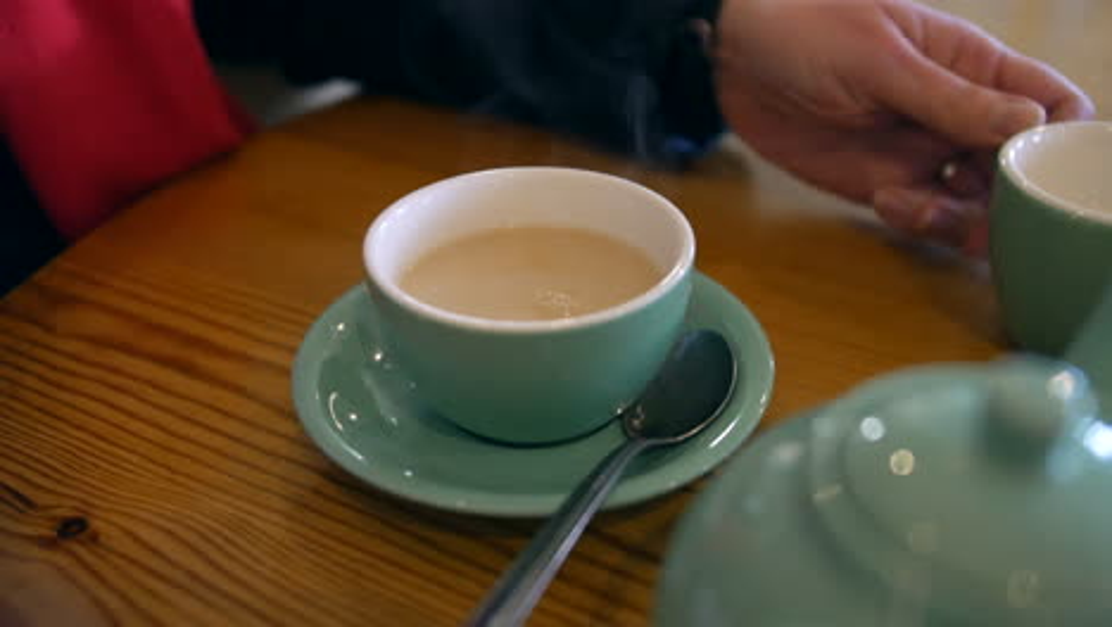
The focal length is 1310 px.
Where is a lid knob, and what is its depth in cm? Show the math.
Pixel: (1034, 404)
Endpoints: (987, 433), (1084, 376)
Size in the image = √((1084 − 987)² + (433 − 376)²) = 113 px
Real size ≈ 2.4 cm
Distance from the camera = focal length × real size / size in the image = 1310 × 2.4 / 113 = 27.8 cm
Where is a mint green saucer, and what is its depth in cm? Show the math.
Pixel: (488, 469)
Endpoints: (302, 421), (754, 421)
Size in the image = 754 − 302 = 452 px
Real size ≈ 14.4 cm
Distance from the camera = focal length × real size / size in the image = 1310 × 14.4 / 452 = 41.7 cm
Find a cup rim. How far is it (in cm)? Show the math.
Pixel: (533, 326)
Endpoints: (364, 267), (695, 252)
Size in the image = √((695 − 364)² + (267 − 252)²) = 331 px
Real size ≈ 10.2 cm
Distance from the camera = focal length × real size / size in the image = 1310 × 10.2 / 331 = 40.4 cm
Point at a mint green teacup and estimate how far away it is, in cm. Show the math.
Pixel: (528, 350)
Endpoints: (374, 312), (687, 298)
Size in the image = √((687 − 374)² + (312 − 298)²) = 313 px
Real size ≈ 9.6 cm
Distance from the camera = focal length × real size / size in the image = 1310 × 9.6 / 313 = 40.2 cm
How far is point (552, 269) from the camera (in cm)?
45.4
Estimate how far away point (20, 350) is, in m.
0.480
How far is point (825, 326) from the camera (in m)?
0.486
